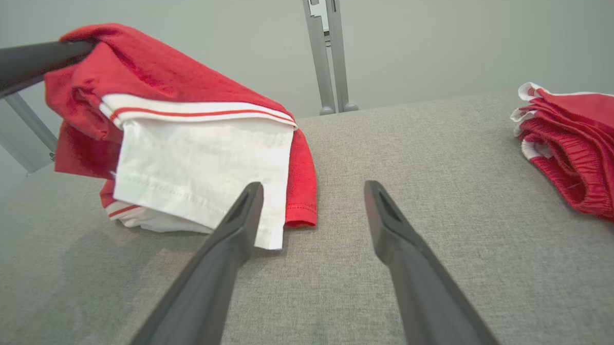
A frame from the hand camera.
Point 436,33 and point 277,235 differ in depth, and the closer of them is point 277,235.
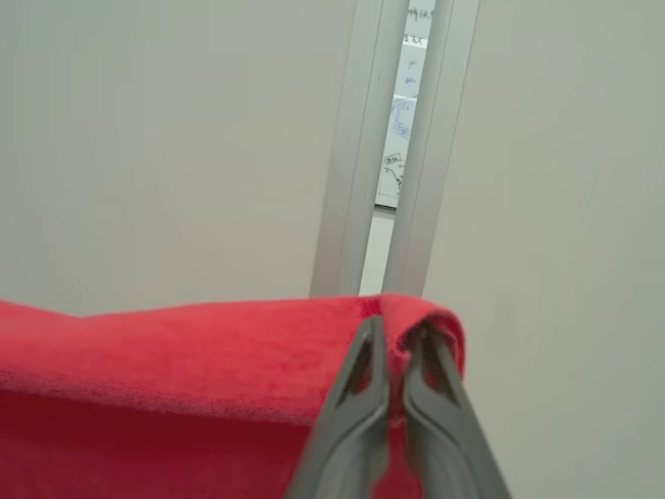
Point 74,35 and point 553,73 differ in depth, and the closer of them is point 553,73.
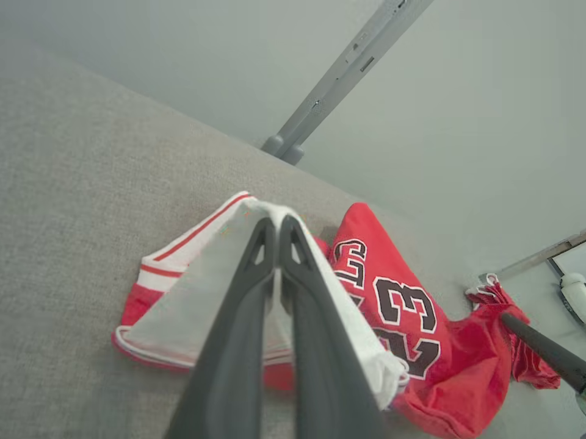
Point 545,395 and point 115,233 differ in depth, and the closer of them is point 115,233.
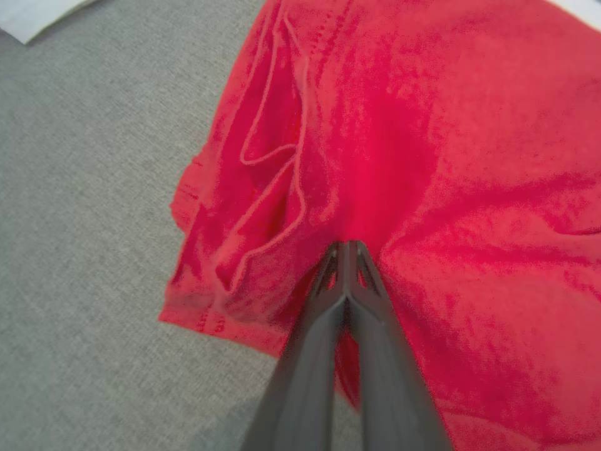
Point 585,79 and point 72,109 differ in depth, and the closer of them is point 585,79.
